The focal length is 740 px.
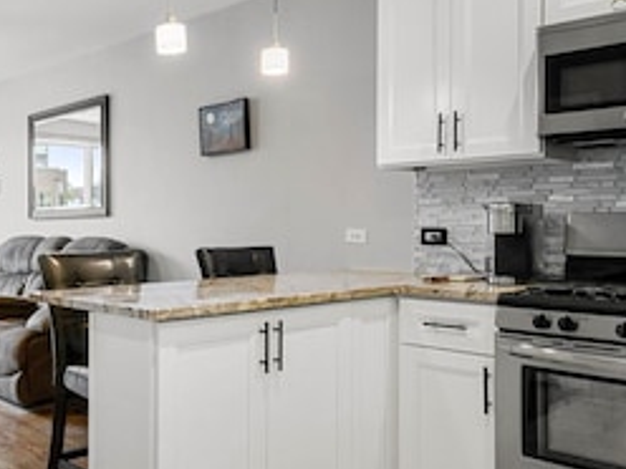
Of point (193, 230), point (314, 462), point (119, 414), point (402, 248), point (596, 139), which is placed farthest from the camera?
point (193, 230)

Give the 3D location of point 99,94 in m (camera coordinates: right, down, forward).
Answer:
(-1.67, -1.10, 5.60)

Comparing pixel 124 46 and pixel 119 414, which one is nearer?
pixel 119 414

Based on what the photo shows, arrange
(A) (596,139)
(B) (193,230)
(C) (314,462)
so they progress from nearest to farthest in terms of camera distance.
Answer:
(C) (314,462) → (A) (596,139) → (B) (193,230)

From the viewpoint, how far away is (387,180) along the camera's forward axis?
3984 millimetres

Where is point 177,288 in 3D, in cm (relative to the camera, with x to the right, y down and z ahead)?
(-49, 19, 262)

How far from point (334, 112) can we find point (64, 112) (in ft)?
8.97

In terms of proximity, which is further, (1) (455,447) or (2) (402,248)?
(2) (402,248)

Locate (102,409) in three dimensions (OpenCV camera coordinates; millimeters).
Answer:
(-657, 548, 2209)

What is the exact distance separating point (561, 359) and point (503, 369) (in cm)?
20

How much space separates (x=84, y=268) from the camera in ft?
10.2

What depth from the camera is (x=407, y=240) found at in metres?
3.90

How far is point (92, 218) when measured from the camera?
224 inches

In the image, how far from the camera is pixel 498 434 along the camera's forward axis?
277 centimetres

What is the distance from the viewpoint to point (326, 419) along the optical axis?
268 cm

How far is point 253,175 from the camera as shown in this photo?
4586 mm

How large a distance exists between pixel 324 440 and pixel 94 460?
83cm

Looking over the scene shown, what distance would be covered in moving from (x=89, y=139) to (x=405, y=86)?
3047 mm

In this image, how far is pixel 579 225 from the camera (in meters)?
3.25

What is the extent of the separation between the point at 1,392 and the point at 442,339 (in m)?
2.87

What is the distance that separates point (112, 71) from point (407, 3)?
2.79 m

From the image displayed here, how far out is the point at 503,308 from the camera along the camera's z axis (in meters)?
2.77
